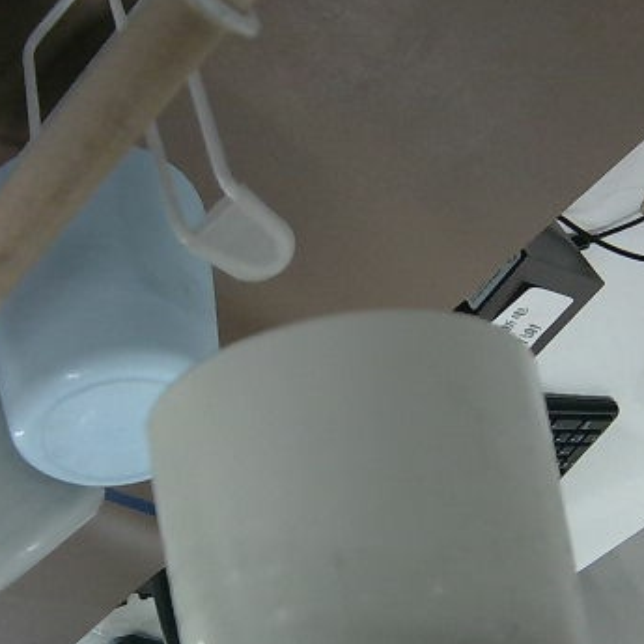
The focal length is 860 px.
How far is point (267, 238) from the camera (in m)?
0.203
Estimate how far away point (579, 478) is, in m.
0.937
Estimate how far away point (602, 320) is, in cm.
73.1
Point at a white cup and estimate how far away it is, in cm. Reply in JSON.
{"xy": [361, 503], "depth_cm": 11.4}
